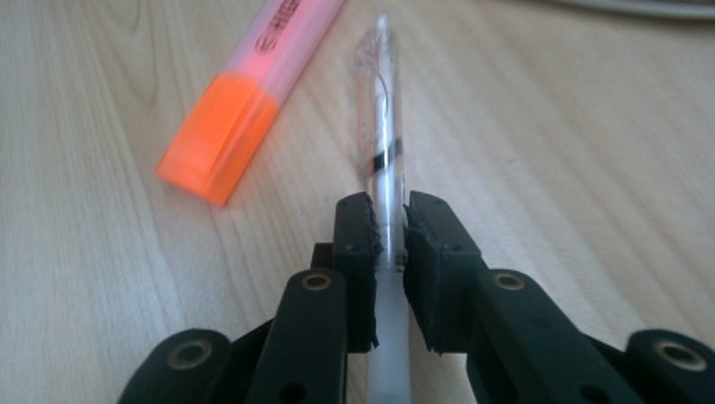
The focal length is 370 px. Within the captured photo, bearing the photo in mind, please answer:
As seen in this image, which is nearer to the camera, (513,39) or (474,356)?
(474,356)

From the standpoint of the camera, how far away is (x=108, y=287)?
4.51 inches

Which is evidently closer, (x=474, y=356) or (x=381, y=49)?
(x=474, y=356)

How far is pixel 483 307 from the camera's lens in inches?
2.52

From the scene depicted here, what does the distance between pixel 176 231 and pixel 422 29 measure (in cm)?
11.6

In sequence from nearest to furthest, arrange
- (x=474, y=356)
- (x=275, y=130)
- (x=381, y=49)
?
1. (x=474, y=356)
2. (x=381, y=49)
3. (x=275, y=130)

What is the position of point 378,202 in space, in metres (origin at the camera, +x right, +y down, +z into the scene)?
(0.005, 0.000, 0.092)

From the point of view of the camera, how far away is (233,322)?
109mm

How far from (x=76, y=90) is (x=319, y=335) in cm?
14.8

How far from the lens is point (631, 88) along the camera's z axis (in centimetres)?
12.8

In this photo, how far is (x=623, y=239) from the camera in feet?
0.362

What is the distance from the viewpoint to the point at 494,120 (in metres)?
0.127

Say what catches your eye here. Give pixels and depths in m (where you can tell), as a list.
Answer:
- highlighter (245, 108): 0.116 m
- clear pen (383, 133)

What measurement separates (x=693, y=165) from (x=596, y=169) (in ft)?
0.100

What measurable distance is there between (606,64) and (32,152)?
21.1 cm

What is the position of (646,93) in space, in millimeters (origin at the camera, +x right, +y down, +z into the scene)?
(101, -38, 127)

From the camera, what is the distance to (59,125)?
5.35 inches

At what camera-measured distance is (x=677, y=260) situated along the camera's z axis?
0.107 m
